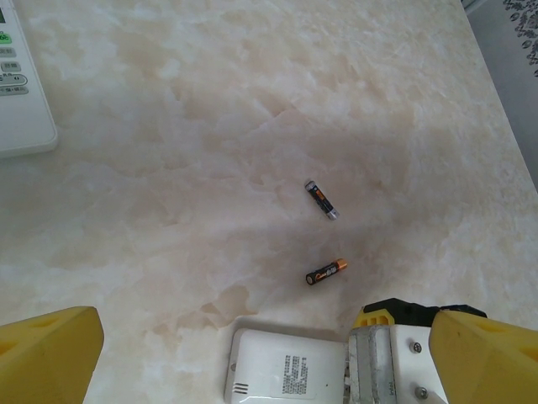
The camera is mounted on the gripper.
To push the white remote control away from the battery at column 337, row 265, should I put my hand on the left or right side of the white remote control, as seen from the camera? right
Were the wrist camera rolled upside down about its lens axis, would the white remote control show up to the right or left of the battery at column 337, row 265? right
